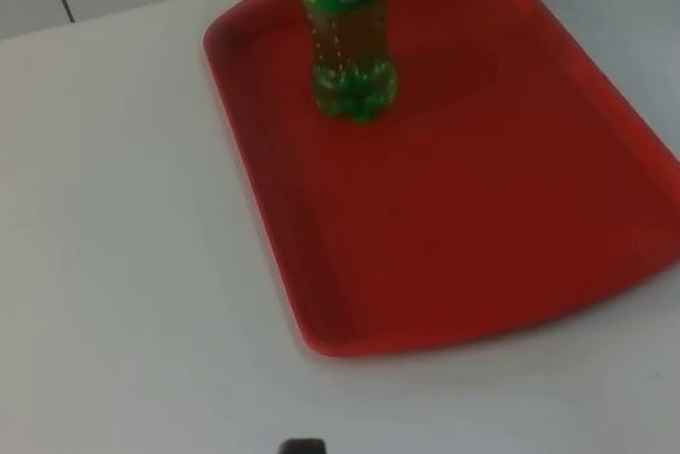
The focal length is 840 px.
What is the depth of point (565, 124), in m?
0.575
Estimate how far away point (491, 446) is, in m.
0.433
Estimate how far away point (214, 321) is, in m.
0.499
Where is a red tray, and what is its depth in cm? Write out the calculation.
Location: (513, 195)
Edges: (258, 203), (610, 83)
Apparent size = √((610 - 258)² + (203 - 83)²) = 372 px
Actual size ≈ 25.6 cm
Depth = focal length × actual size / apparent size = 840 × 25.6 / 372 = 57.8 cm
